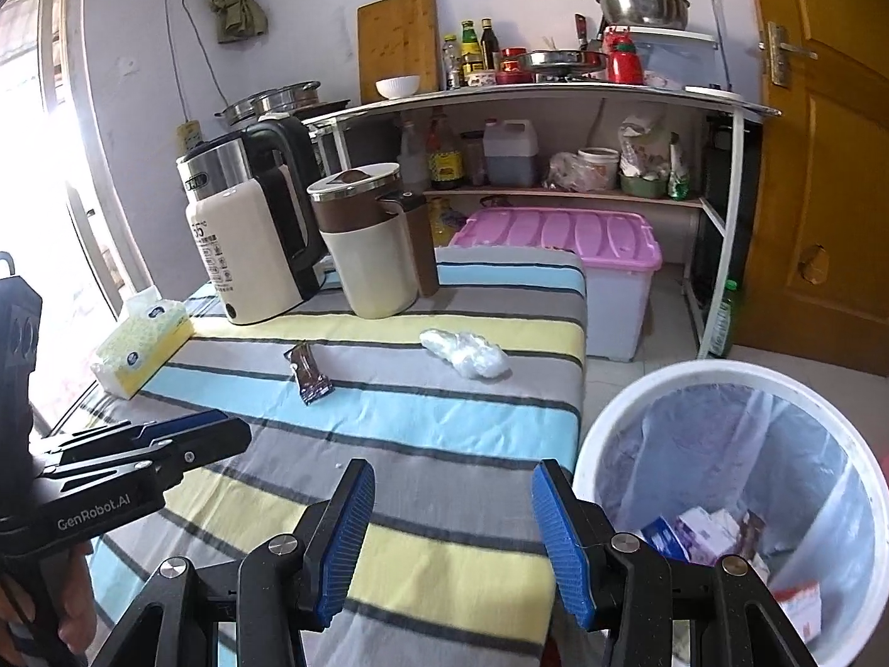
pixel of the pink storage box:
(572, 240)
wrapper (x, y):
(309, 373)
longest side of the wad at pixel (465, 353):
7.2 cm
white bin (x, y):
(598, 447)
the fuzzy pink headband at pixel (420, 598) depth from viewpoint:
not found
